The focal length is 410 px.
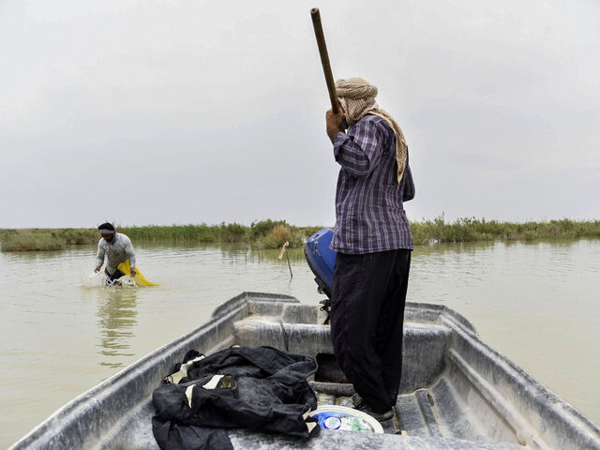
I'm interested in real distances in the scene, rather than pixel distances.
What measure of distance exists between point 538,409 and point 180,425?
1.35 metres

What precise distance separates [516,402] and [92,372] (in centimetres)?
376

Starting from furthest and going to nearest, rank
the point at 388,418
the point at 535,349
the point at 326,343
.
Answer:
the point at 535,349 → the point at 326,343 → the point at 388,418

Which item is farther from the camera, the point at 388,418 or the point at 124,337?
the point at 124,337

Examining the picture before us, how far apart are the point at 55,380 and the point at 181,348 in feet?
8.02

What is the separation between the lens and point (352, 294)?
6.45 ft

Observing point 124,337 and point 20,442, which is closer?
point 20,442

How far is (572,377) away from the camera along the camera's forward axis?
4226mm

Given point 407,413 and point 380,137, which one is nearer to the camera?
point 380,137

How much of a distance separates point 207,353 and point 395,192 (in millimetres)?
1488

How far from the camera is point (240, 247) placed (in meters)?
18.9

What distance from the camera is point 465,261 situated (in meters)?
12.8

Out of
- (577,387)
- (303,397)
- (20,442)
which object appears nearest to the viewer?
(20,442)

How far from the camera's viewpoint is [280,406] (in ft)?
5.15

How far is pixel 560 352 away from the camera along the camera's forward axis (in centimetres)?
499

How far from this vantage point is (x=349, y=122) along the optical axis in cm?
210

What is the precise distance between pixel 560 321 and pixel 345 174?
5885mm

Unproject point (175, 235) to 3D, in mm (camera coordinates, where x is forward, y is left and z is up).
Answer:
(23778, 7222, -621)

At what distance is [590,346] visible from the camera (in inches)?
203

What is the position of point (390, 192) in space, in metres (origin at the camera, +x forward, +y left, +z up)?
(2.09, -0.46, 0.16)

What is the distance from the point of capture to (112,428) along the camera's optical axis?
1513mm

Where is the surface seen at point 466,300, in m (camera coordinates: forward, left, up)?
(7.66, -3.07, -1.39)

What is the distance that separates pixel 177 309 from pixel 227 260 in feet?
22.5
